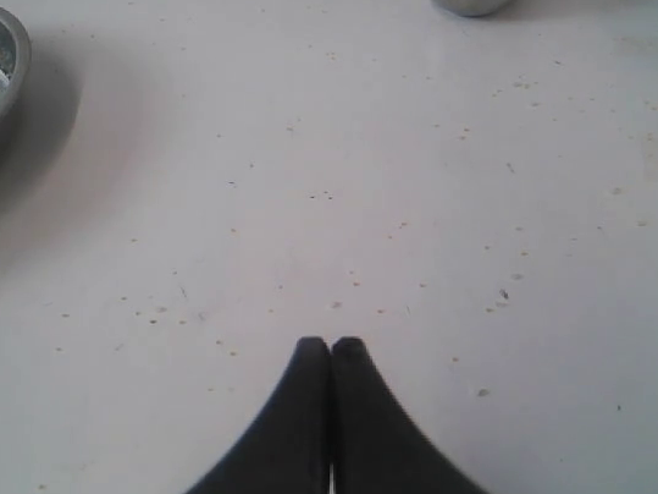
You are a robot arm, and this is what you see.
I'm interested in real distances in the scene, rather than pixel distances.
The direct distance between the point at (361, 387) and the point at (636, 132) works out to 237 millimetres.
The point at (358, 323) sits 224 millimetres from the camera.
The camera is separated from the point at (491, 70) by 318 millimetres.
